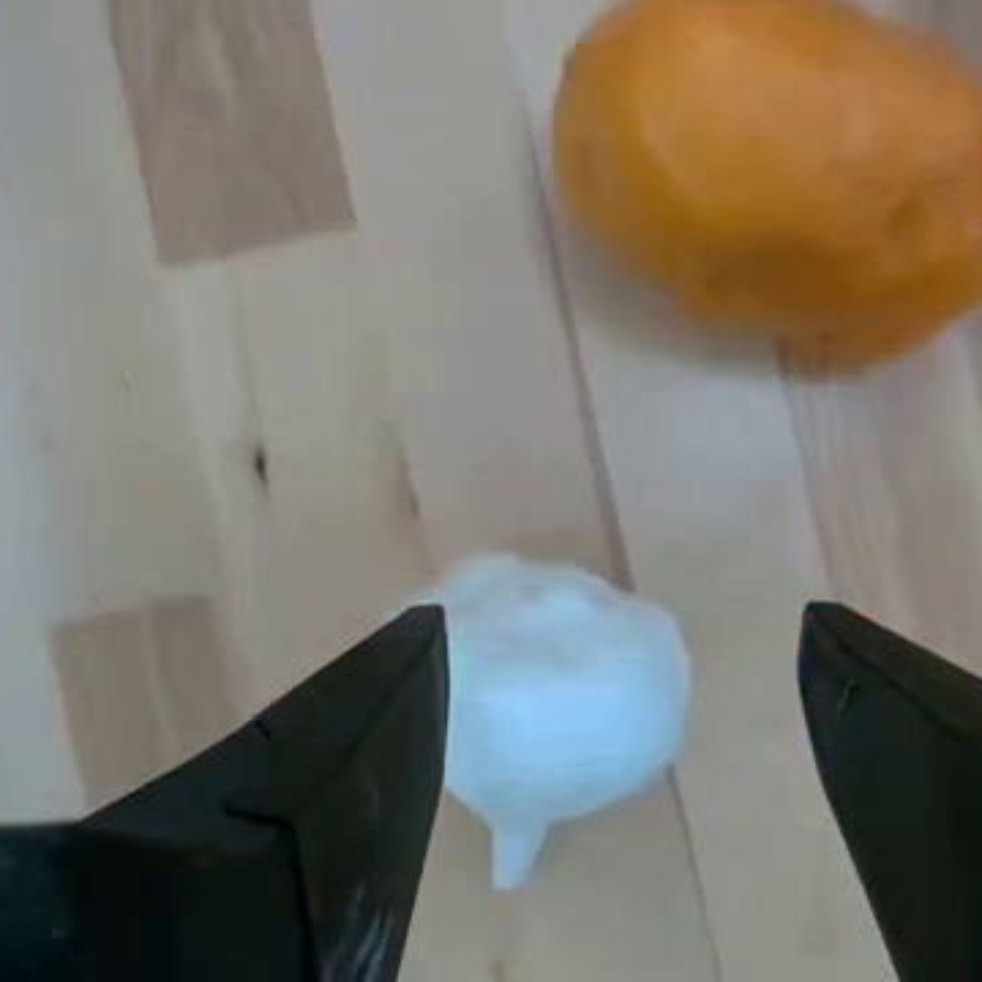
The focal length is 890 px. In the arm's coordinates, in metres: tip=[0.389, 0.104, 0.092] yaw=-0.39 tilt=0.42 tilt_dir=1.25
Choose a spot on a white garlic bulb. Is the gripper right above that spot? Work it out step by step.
White garlic bulb: pixel (560, 702)
Where the gripper would land: (607, 615)
Error right in the picture ≈ -0.008 m
Error up in the picture ≈ -0.014 m
Picture right, in the arm's axes = (cos(yaw), sin(yaw)) = (cos(-0.39), sin(-0.39)) = (0.925, -0.380)
Picture up, in the arm's axes = (-sin(yaw), cos(yaw)) = (0.380, 0.925)
Move = error right × picture right + error up × picture up = -0.008 × (0.925, -0.380) + (-0.014) × (0.380, 0.925) = (-0.013, -0.010) m
Target = tip + move = (0.389, 0.104) + (-0.013, -0.010) = (0.376, 0.094) m
Distance to move = √((-0.013)² + (-0.010)²) = 0.016 m
Lined up (within 0.02 m)? 0.016 < 0.02, so yes
